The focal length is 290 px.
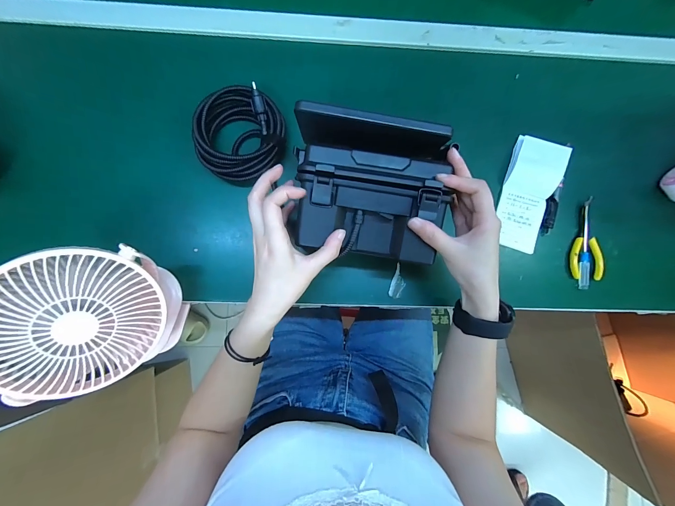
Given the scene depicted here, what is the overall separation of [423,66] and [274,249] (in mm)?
386

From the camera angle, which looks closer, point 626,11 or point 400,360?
point 400,360

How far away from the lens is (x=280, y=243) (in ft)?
0.946

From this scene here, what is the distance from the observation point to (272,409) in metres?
0.441

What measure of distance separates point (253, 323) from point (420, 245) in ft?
0.669

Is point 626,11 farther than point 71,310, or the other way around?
point 626,11

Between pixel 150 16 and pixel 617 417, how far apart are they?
3.993ft

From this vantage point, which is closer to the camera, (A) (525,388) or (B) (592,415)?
(B) (592,415)

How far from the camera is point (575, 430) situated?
0.793 meters

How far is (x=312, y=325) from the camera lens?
21.98 inches

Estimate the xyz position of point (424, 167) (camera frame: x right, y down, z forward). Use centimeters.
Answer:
(9.4, -9.3, 31.0)

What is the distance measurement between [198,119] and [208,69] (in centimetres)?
14.9

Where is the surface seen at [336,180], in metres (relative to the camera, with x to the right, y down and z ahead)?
(-0.001, -0.078, 0.307)

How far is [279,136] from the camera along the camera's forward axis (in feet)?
1.279

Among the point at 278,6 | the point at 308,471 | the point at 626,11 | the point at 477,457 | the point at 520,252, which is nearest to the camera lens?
the point at 308,471

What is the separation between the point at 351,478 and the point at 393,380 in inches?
10.96

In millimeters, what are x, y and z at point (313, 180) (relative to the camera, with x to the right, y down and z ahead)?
(-25, -75, 298)

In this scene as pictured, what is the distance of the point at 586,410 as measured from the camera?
2.440ft

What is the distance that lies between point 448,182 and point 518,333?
0.896m

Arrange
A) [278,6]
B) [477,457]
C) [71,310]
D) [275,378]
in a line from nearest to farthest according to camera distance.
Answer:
[71,310], [477,457], [275,378], [278,6]

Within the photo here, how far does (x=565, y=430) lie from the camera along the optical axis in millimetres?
824

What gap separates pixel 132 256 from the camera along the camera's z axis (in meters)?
0.301

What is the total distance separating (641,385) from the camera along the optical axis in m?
0.973
